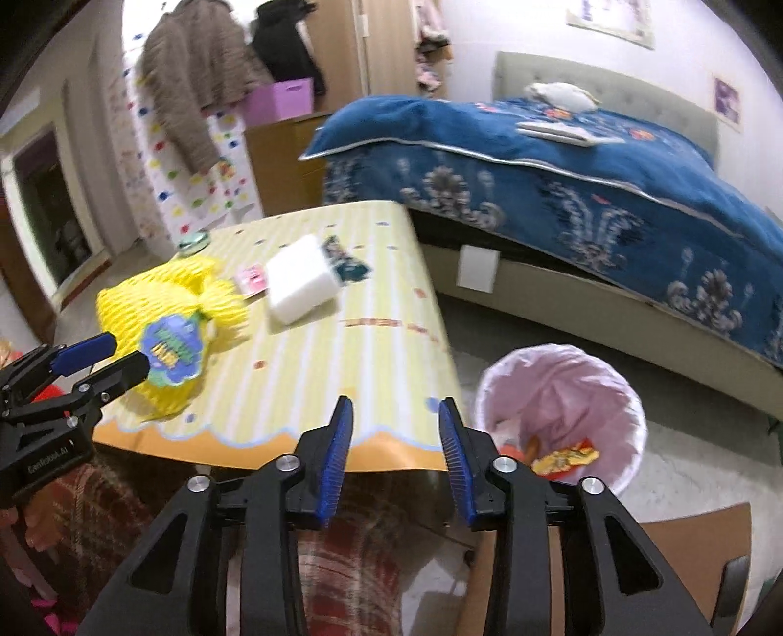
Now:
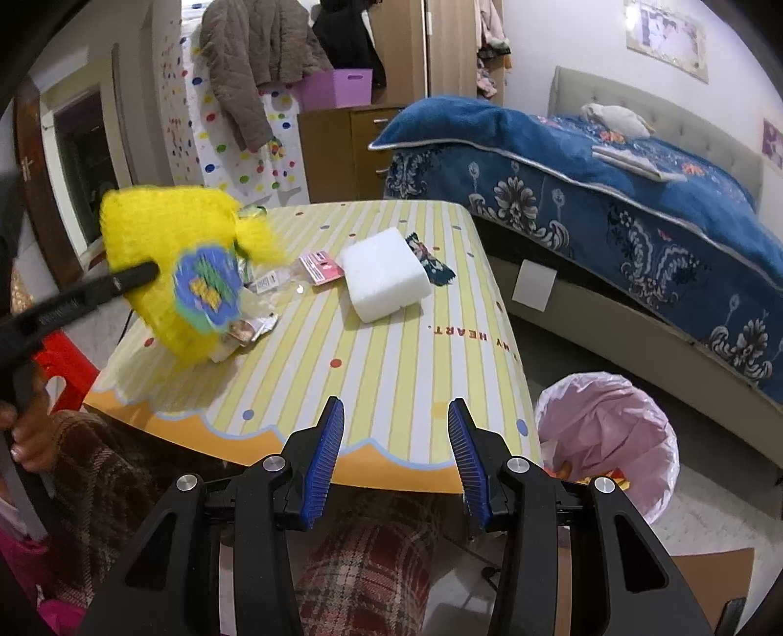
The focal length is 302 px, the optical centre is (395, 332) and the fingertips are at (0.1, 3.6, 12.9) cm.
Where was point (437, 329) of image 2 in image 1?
[350, 322]
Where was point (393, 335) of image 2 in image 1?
[310, 333]
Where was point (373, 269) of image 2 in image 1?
[289, 276]
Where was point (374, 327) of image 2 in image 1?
[295, 328]
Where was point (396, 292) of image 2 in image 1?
[306, 294]
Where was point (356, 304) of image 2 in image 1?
[275, 309]
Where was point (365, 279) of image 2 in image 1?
[282, 286]
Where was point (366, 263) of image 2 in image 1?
[284, 271]
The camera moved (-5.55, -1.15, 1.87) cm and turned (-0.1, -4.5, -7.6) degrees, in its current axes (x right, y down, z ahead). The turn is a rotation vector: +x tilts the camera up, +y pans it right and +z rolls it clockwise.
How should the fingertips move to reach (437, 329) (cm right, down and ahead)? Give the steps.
Match in image 1: (350, 322)
Lens distortion: small
With the camera's turn undone = (350, 322) rotated by (0.1, 4.5, 7.6) degrees = (376, 317)
Shift in x = 376 - 437 = -61 px
Pixels from centre = 376 - 395 = -19 px
Depth = (focal length * move right - pixels from centre * move ahead) / shift = (302 * (-5.55) - (-19) * 1.87) / (-61) = (-1676.1 - (-35.53)) / (-61) = -1640.57 / (-61) = 26.9 cm
Right of the camera = (x - centre x) * depth / focal length = (437 - 395) * 26.9 / 302 = 3.7 cm
Down from the camera = (y - centre y) * depth / focal length = (329 - 332) * 26.9 / 302 = -0.3 cm
From the fingertips = (right, down, depth) - fingertips = (3.7, -0.3, 26.9) - (0.1, 3.6, 12.9) = (3.6, -3.9, 14.0) cm
Between the fingers? no
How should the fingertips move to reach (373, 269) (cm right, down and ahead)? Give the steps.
Match in image 1: (289, 276)
Lens distortion: too large to triangulate
Depth by eye ≈ 27.3 cm
Right of the camera ≈ -2.1 cm
Down from the camera ≈ -5.8 cm
From the fingertips = (right, down, depth) - fingertips = (-2.1, -5.8, 27.3) - (0.1, 3.6, 12.9) = (-2.2, -9.4, 14.4) cm
Between the fingers? no
